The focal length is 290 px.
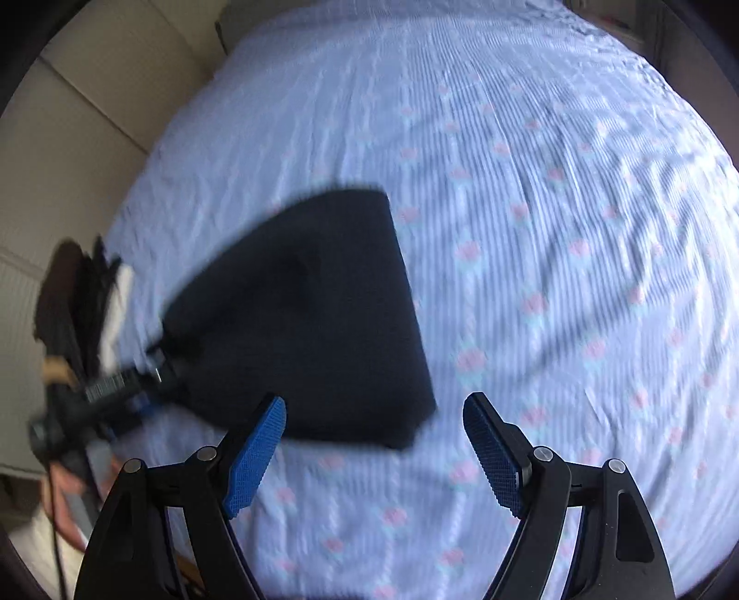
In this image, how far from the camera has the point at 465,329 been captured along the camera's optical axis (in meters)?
0.205

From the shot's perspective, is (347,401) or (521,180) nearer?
(347,401)

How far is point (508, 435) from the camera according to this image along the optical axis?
3.09 inches

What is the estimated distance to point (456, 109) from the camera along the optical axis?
273mm

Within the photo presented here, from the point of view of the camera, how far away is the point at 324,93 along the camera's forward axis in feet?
1.150

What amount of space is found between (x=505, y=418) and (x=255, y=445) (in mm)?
170

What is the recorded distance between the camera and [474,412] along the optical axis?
0.100 meters

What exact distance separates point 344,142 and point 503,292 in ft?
0.832

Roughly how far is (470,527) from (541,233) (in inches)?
9.63

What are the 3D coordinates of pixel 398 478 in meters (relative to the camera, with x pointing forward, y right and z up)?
(0.192, 0.019, -0.121)

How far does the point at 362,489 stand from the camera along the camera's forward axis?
197 millimetres

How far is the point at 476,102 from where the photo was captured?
268mm

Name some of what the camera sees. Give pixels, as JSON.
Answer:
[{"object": "pants", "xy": [313, 323]}]

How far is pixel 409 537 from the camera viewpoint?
17.7 cm

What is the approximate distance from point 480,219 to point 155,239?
0.507 meters

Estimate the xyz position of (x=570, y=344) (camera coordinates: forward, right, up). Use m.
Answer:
(0.179, 0.148, -0.019)

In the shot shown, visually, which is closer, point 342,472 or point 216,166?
point 342,472

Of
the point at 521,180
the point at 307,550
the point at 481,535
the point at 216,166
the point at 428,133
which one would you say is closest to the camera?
the point at 481,535
